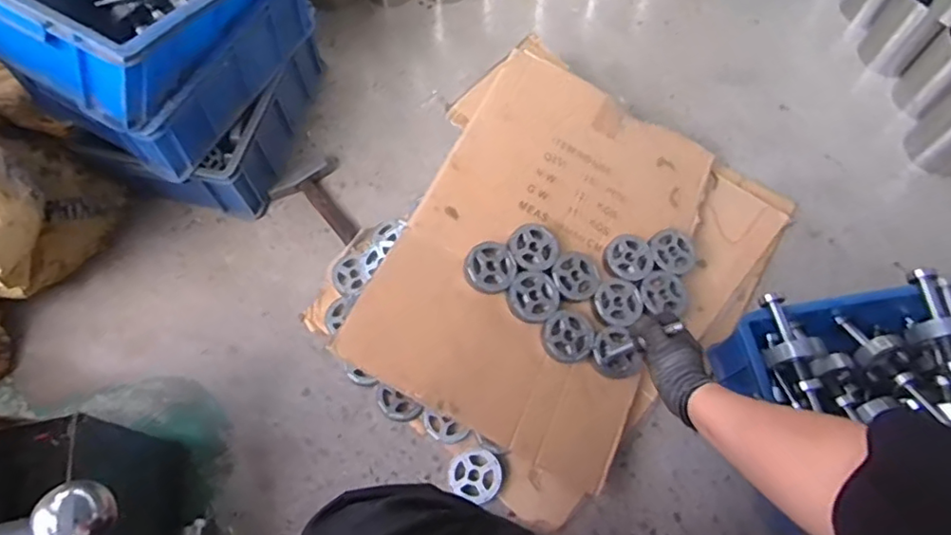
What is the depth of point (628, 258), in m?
0.951
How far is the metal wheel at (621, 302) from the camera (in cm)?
92.9
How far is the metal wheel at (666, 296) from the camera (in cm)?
95.0
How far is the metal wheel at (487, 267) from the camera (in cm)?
90.0
